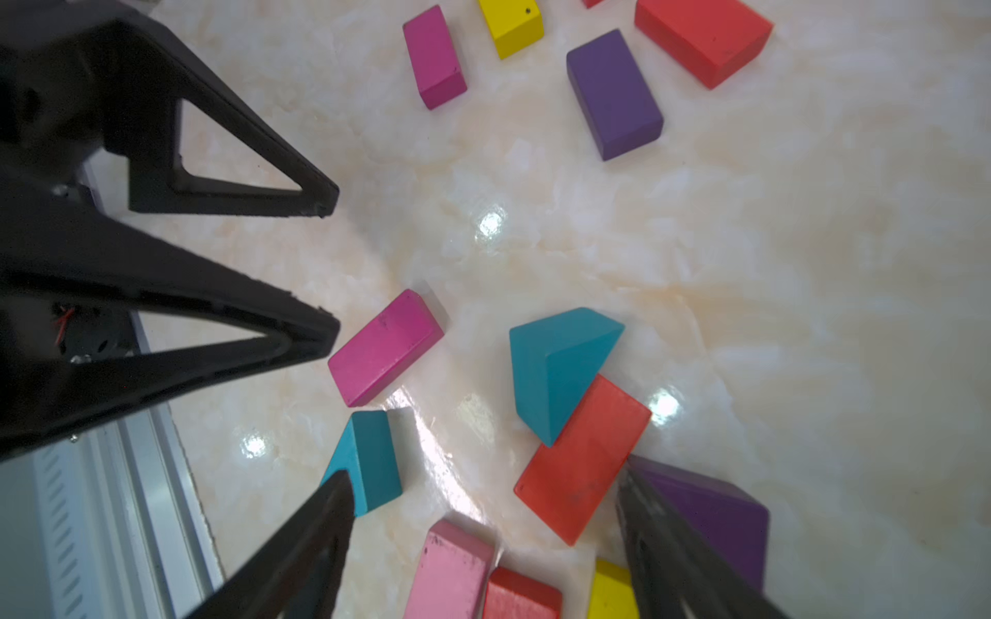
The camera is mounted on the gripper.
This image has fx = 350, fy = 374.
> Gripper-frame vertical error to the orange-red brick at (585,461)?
down by 0.030 meters
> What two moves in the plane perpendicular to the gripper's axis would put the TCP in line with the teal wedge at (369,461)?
left by 0.052 meters, down by 0.043 meters
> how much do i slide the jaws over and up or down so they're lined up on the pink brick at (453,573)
left by 0.013 meters, down by 0.070 meters
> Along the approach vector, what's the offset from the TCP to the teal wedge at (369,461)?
about 0.045 meters
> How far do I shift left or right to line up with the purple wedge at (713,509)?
right by 0.074 meters
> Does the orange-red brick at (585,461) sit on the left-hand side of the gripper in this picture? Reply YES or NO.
NO
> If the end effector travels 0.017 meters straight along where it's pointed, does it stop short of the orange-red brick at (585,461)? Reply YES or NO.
YES
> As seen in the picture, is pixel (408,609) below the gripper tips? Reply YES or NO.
YES
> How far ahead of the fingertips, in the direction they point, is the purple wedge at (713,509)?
about 0.010 meters
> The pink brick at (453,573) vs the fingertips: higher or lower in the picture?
lower
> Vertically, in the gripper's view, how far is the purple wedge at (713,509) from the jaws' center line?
down by 0.020 meters
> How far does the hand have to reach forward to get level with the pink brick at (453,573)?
about 0.017 meters
